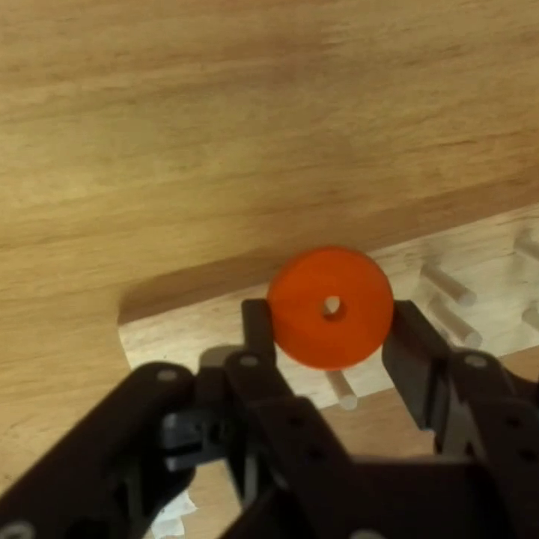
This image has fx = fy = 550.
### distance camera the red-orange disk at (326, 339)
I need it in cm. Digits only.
15.3

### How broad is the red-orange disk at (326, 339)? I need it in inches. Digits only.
1.3

